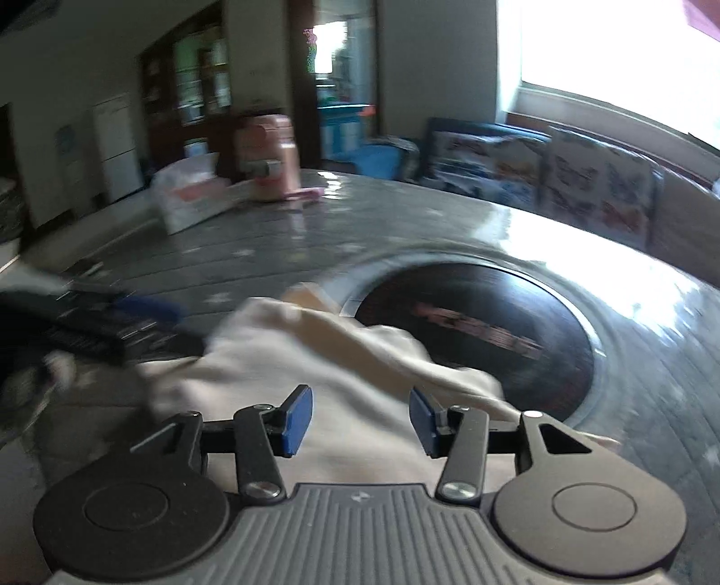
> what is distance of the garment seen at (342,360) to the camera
About 22.2 cm from the camera.
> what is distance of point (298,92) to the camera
About 223.7 cm from the camera.
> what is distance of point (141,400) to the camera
About 20.9 cm from the camera.
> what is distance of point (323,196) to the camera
About 53.9 cm from the camera.
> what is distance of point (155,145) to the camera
About 358.3 cm from the camera.
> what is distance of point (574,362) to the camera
About 23.4 cm from the camera.
